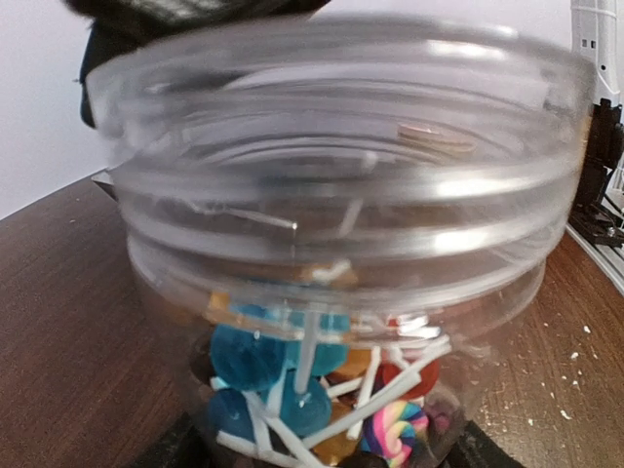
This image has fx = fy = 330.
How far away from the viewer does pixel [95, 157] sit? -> The camera is separated from pixel [95, 157] by 499 millimeters.
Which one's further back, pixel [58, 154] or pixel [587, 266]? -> Of pixel [58, 154] and pixel [587, 266], the camera is farther from pixel [58, 154].
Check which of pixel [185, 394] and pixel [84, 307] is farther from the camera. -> In this photo, of pixel [185, 394] and pixel [84, 307], the more distant one is pixel [84, 307].
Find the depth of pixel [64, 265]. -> The range from the camera to pixel [64, 265] is 216 millimeters.
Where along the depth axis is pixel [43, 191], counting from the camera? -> In camera coordinates, pixel [43, 191] has a depth of 395 millimeters.
